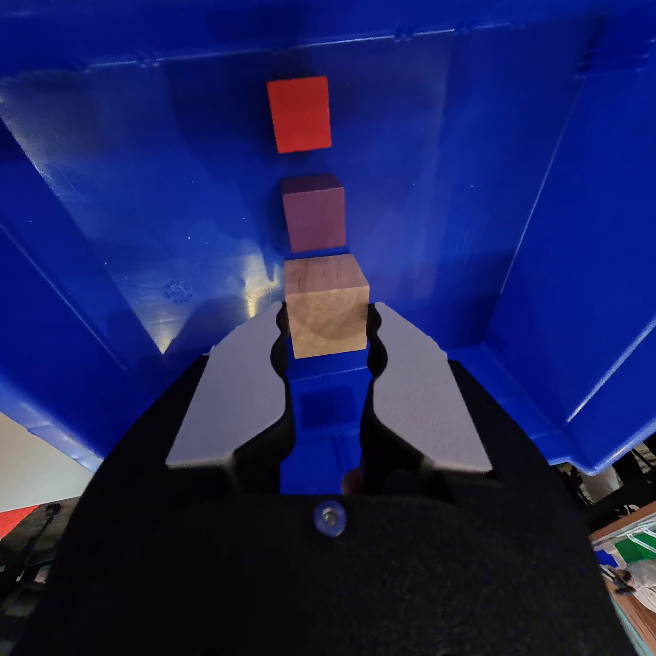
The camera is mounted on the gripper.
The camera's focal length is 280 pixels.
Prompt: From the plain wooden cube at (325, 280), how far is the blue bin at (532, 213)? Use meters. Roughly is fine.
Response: 0.13 meters

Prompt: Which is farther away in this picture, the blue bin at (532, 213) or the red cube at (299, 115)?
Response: the blue bin

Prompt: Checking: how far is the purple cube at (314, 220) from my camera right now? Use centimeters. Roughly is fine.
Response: 12 centimeters

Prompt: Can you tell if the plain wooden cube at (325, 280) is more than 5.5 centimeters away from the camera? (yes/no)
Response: yes

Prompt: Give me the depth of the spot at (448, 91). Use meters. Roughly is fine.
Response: 0.12 meters

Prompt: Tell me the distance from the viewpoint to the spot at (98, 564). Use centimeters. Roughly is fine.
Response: 5 centimeters

